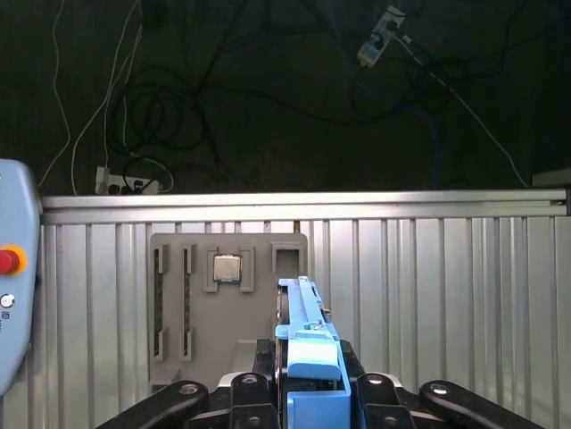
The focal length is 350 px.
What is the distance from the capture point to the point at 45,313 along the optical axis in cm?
46.6

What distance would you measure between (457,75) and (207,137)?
38.56 inches

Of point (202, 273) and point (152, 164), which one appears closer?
point (202, 273)

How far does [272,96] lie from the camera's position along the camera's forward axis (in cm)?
131.9

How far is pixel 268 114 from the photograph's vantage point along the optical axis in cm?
131.9

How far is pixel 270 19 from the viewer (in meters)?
1.31

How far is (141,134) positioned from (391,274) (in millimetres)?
1140

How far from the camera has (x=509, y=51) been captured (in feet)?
4.41

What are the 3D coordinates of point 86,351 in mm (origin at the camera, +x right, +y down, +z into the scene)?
(-266, 177, 468)

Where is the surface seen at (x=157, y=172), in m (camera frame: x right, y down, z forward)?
(-0.476, -0.172, 1.309)

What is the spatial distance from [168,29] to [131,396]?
1290mm

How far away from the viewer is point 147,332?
0.47 meters

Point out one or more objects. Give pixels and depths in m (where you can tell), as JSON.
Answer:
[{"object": "control pendant", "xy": [14, 267], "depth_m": 0.423}, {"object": "grey tray", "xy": [227, 331], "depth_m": 0.466}, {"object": "ribbed metal tabletop", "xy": [446, 304], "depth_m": 0.487}, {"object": "dark floor", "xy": [267, 90], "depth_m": 1.318}, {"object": "small square chip", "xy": [227, 267], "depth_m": 0.455}, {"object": "disk", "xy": [283, 357]}]

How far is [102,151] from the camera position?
1306mm

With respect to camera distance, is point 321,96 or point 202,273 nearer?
point 202,273

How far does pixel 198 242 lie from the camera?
46.4 cm

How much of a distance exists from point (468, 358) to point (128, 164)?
1.24m
